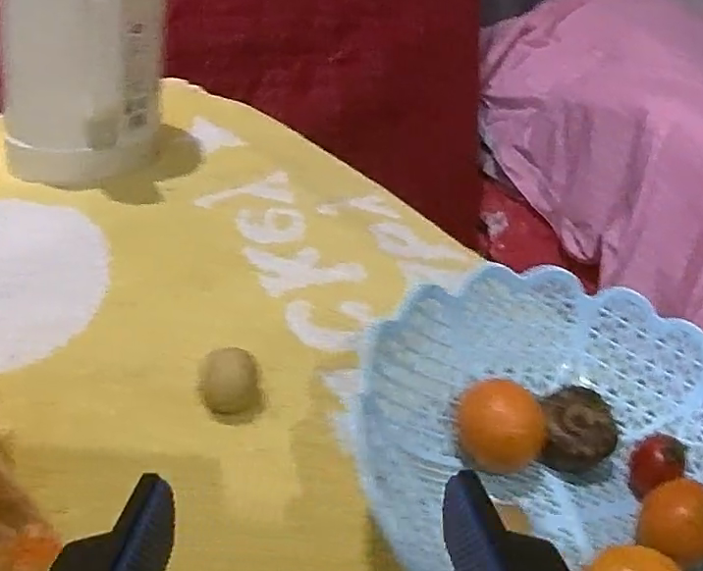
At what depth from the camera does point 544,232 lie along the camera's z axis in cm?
125.3

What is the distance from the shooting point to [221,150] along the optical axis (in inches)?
18.01

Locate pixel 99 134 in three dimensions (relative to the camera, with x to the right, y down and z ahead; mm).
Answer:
(-168, -105, 376)

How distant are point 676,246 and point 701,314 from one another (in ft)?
0.42

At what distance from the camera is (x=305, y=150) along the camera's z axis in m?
0.51

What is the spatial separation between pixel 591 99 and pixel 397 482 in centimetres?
114.4

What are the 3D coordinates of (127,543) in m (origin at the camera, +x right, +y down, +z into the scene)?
(-0.037, 0.042, 0.088)

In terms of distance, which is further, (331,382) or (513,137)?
(513,137)

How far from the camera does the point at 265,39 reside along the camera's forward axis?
3.097 ft

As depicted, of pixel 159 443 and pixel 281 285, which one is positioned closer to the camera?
pixel 159 443

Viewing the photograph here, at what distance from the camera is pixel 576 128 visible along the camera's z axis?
1162mm

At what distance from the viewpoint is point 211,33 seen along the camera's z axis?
892 millimetres

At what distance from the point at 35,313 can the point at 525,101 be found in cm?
123.3

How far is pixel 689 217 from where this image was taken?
95.7cm

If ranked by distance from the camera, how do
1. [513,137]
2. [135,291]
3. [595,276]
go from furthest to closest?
[513,137] > [595,276] > [135,291]

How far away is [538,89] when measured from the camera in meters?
1.28

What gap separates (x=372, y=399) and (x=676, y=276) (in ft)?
3.17

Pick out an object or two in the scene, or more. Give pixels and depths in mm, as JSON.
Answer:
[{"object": "small tan-green fruit", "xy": [229, 380], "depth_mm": 245}, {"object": "dark brown fruit", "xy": [577, 429], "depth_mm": 246}, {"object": "light blue lattice basket", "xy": [639, 350], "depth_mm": 285}, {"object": "yellow patterned tablecloth", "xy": [217, 566], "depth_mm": 193}, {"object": "white thermos", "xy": [84, 17], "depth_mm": 321}]
